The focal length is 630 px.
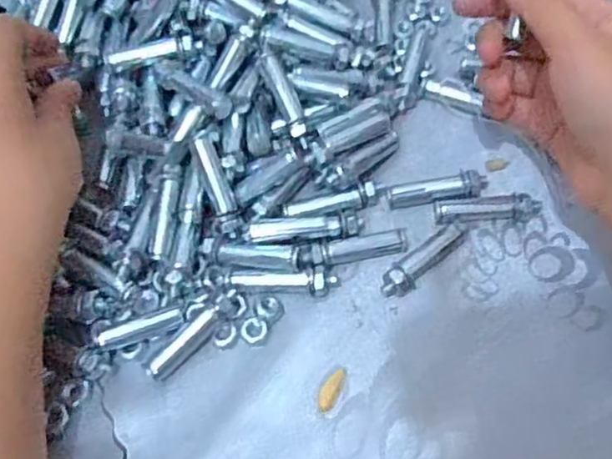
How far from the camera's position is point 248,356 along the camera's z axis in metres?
0.310

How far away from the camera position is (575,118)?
259 mm

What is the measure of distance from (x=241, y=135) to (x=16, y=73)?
10.9 centimetres

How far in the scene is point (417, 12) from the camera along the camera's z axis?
402mm

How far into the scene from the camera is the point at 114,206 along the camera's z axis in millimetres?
339

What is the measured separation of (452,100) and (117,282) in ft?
0.694

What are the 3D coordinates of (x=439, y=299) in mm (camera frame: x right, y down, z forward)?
(68, 35, 318)

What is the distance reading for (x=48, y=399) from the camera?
297 millimetres

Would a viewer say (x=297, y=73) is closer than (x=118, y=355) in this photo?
No

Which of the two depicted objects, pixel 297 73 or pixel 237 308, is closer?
pixel 237 308

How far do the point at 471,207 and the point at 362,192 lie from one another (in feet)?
0.197

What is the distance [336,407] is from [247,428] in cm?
4.2

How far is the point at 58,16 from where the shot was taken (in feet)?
1.244

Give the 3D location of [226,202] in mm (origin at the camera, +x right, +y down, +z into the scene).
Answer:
(-40, -14, 326)

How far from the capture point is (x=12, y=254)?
0.273 metres

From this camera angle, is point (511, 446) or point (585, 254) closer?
point (511, 446)

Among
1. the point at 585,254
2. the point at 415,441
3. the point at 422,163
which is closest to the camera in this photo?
the point at 415,441

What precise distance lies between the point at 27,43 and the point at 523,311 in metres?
0.280

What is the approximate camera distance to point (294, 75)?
35.8cm

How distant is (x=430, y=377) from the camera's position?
0.994ft

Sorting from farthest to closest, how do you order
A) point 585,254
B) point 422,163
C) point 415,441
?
point 422,163 → point 585,254 → point 415,441

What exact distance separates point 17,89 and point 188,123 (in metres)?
0.085

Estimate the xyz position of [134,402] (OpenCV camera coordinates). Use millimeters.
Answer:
(-80, 81, 299)
